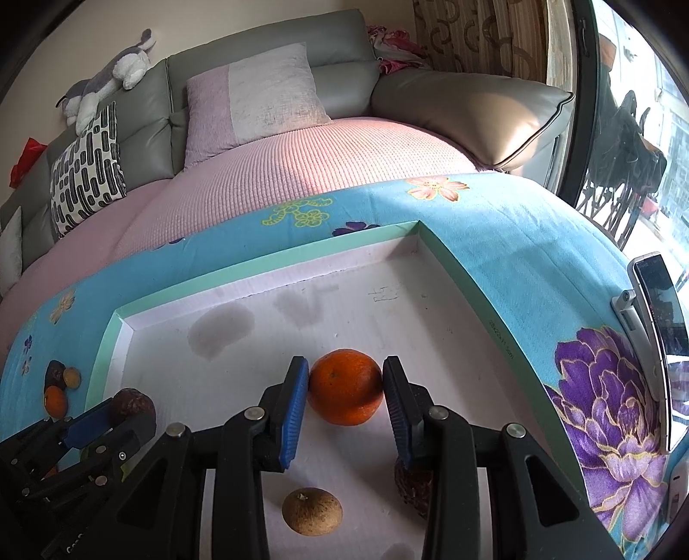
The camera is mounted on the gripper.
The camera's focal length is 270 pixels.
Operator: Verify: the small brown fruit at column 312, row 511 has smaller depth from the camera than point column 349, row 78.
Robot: Yes.
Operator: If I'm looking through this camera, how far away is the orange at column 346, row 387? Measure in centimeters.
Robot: ~11.2 centimeters.
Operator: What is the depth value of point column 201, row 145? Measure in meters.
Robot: ~0.536 meters.
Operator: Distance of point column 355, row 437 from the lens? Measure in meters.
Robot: ~0.127 meters.
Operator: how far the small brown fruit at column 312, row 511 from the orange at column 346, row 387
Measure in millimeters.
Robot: ~60 millimeters.
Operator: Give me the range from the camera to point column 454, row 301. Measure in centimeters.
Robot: ~17.1 centimeters.
